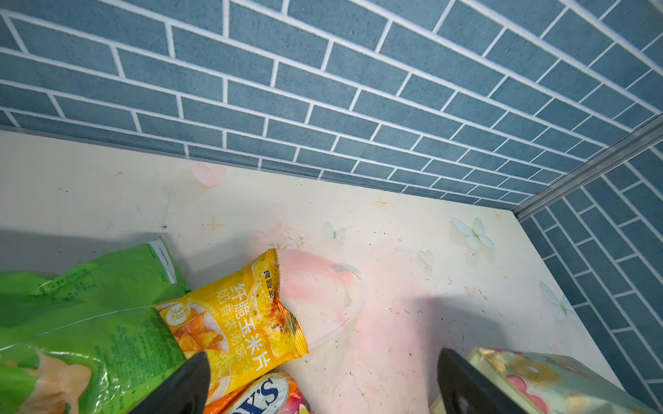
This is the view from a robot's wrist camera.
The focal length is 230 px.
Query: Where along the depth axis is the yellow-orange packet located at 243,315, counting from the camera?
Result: 23.7 cm
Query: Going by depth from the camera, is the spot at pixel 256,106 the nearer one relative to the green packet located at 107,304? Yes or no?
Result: no
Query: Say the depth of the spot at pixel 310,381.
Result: 27.9 cm
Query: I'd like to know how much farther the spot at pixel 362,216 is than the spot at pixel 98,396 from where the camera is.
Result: 27.4 cm
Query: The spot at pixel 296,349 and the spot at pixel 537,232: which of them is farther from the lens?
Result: the spot at pixel 537,232
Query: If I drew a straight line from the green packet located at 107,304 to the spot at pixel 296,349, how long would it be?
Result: 17.8 cm
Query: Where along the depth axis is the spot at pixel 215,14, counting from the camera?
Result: 24.7 cm
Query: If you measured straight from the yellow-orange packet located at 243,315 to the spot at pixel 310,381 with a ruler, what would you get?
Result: 11.9 cm
